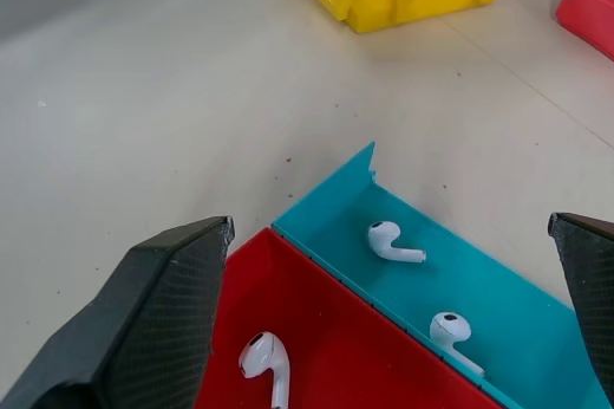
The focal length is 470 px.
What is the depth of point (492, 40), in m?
0.406
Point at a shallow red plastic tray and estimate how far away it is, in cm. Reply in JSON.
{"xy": [373, 397], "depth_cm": 19.2}
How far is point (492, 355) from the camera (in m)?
0.208
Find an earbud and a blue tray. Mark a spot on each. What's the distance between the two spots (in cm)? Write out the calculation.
Earbud: pixel (384, 232), depth ≈ 22.7 cm
Blue tray: pixel (463, 276), depth ≈ 23.6 cm
Offset across the image ≈ 4.6 cm
Depth offset = 23.6 − 22.7 = 0.9 cm
Total distance = √(offset across the image² + depth offset²) = √(4.6² + 0.9²) = 4.7 cm
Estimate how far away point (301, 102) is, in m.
0.319
